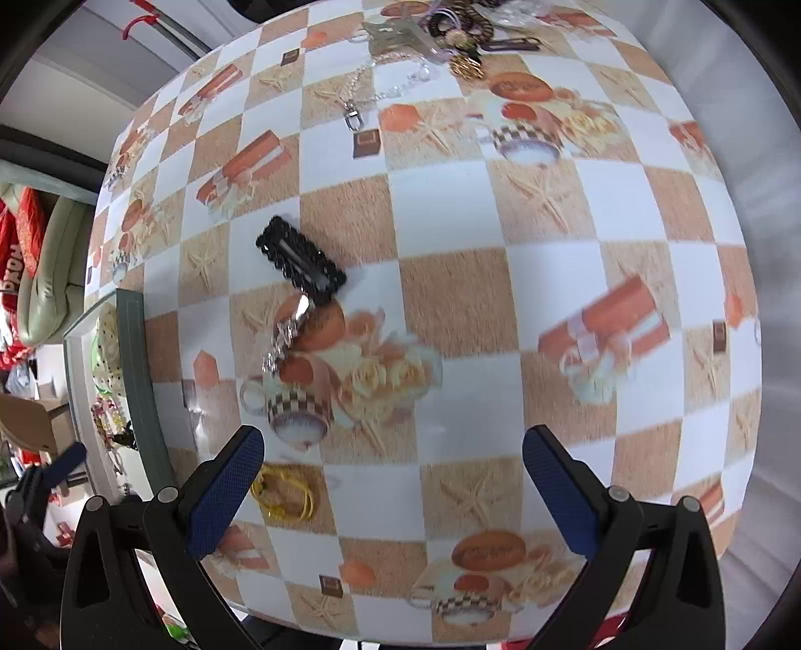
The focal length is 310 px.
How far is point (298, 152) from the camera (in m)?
0.20
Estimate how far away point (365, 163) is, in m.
0.19
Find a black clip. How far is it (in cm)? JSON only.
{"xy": [300, 264], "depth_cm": 19.1}
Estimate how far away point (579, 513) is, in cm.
6.1
